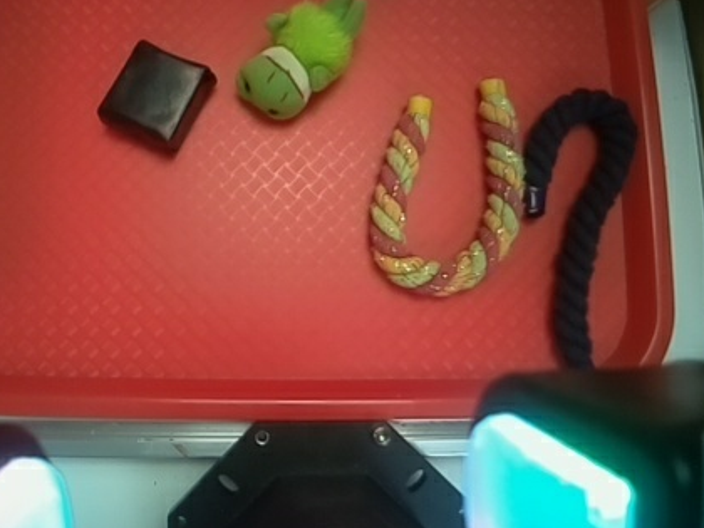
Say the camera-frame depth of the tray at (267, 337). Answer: The estimated depth of the tray at (267, 337) from the camera is 28.6 centimeters.
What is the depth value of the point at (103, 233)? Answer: Seen from the camera, the point at (103, 233) lies at a depth of 27.7 centimeters.
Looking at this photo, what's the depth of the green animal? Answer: The green animal is at a depth of 27.3 centimeters.
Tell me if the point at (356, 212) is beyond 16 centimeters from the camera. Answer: Yes.
